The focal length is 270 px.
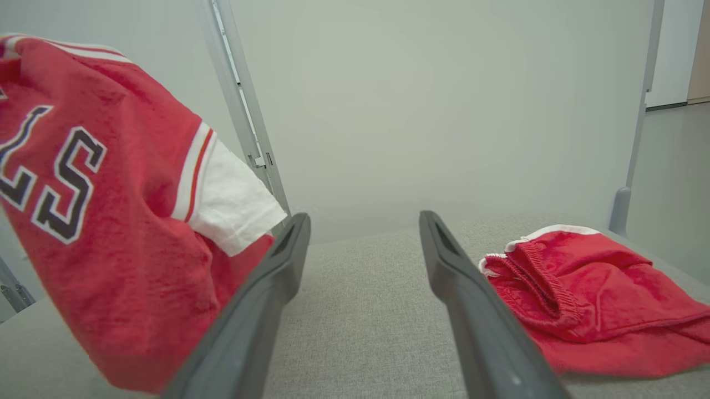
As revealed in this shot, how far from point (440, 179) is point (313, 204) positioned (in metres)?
0.36

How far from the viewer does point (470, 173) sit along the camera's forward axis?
738 millimetres

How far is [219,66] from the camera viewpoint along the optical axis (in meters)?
0.66

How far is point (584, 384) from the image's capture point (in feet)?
0.68

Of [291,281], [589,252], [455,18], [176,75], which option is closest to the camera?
[291,281]

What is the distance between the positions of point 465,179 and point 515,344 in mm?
737

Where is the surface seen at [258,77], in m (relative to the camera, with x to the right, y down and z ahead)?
(-0.239, -0.298, 0.667)

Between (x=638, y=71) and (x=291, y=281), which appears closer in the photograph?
(x=291, y=281)

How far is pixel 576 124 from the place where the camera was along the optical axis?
0.69 m

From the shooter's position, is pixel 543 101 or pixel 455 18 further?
pixel 543 101

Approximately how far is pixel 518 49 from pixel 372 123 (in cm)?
38.2

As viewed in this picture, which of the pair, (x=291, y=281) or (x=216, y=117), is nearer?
(x=291, y=281)

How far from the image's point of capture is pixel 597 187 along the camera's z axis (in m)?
0.74

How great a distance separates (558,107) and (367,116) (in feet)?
1.56

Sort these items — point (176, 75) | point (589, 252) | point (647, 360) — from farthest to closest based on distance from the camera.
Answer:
1. point (176, 75)
2. point (589, 252)
3. point (647, 360)

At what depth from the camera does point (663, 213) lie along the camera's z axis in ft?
2.44

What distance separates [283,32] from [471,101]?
18.89 inches

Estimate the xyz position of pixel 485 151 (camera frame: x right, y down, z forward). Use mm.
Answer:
(340, -124, 718)

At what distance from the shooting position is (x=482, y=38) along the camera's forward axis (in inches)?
24.73

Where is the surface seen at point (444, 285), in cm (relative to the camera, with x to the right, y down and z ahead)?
(2.7, 2.6, 8.4)

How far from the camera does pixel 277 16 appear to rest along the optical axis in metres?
0.62

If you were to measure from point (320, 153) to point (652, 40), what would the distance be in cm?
84.6

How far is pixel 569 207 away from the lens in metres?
0.76
